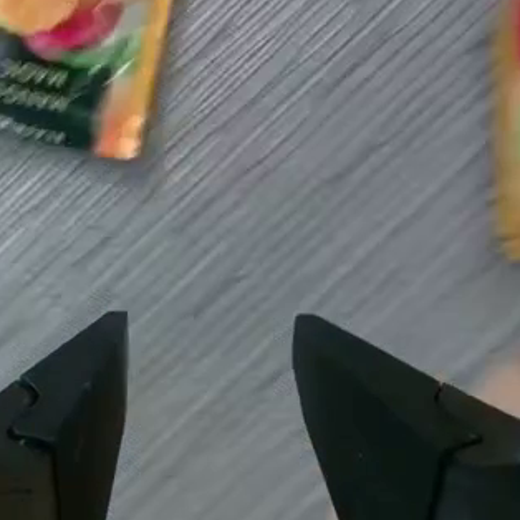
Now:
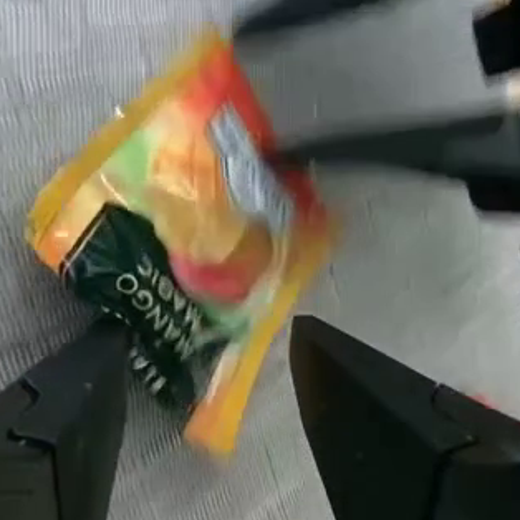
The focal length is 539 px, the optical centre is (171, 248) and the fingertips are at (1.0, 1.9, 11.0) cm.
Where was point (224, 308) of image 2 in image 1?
[88, 50]
